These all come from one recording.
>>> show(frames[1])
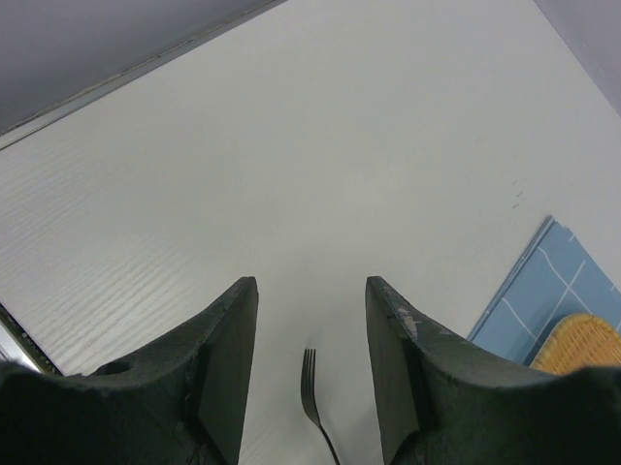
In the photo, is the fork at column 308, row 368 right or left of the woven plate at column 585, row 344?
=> left
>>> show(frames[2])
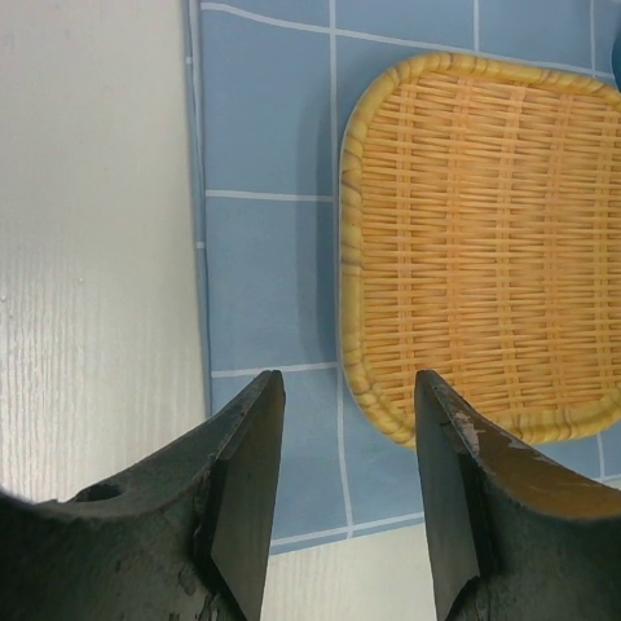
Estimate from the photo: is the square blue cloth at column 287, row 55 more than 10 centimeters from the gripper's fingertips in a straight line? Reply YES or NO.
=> YES
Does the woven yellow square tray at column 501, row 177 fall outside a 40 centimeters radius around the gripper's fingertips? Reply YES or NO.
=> NO
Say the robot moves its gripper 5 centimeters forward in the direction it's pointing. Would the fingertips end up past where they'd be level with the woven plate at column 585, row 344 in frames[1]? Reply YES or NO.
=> NO
